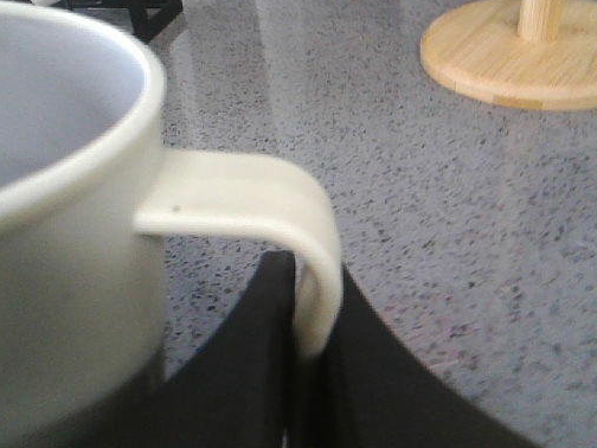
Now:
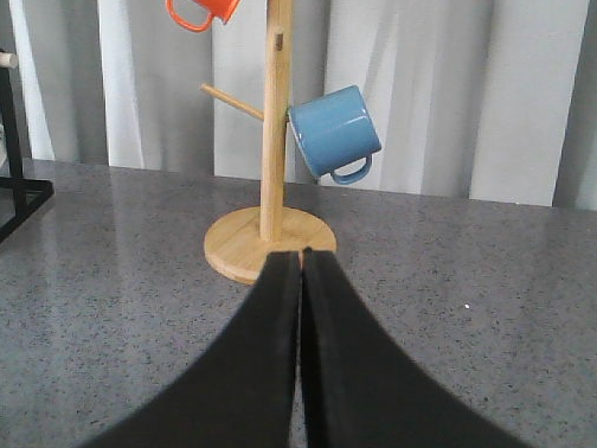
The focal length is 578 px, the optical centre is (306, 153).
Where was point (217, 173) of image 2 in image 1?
out of view
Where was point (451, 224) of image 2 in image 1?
out of view
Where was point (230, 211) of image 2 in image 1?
[448, 10]
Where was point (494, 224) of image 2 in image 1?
out of view
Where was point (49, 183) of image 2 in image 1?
out of view
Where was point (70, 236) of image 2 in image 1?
[213, 58]
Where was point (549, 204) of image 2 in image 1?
out of view
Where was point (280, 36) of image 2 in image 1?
out of view
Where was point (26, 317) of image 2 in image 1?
hidden
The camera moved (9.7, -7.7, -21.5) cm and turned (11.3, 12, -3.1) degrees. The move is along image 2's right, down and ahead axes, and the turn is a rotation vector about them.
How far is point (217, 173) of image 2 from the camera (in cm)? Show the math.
Match in image 1: out of view, so can't triangulate
Depth by eye ≈ 74.2 cm
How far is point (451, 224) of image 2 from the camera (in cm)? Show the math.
Match in image 1: out of view, so can't triangulate
Depth by eye ≈ 63.9 cm
